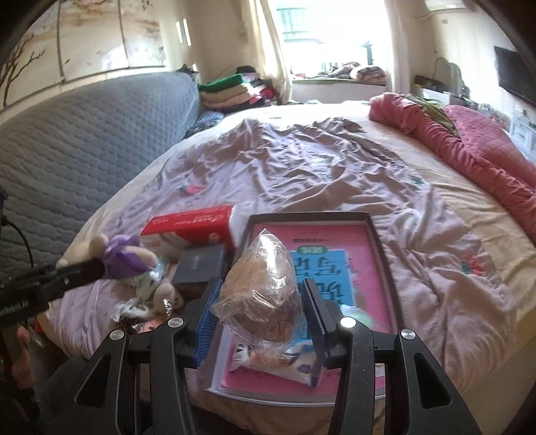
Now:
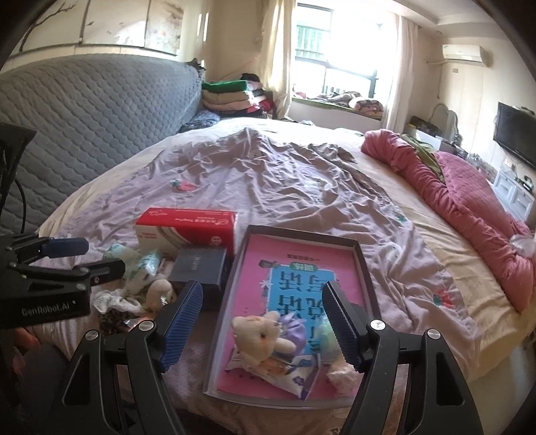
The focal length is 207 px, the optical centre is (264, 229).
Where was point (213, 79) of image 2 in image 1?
[209, 79]
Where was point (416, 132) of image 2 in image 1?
[423, 91]
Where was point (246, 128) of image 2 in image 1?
[245, 120]
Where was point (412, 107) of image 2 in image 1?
[413, 66]
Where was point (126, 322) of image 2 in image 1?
[134, 327]
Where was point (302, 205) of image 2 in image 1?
[309, 185]
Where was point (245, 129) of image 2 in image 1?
[244, 121]
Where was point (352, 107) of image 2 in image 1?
[354, 78]
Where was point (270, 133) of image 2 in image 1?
[273, 120]
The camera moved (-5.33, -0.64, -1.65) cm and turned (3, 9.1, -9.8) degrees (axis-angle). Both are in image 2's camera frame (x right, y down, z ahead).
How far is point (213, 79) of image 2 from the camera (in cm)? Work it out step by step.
Same point in image 1: (209, 79)
Lens distortion: too large to triangulate
Depth ≈ 213.2 cm
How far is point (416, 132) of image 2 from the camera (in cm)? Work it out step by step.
Same point in image 1: (423, 91)
Lens distortion: too large to triangulate
Depth ≈ 215.6 cm
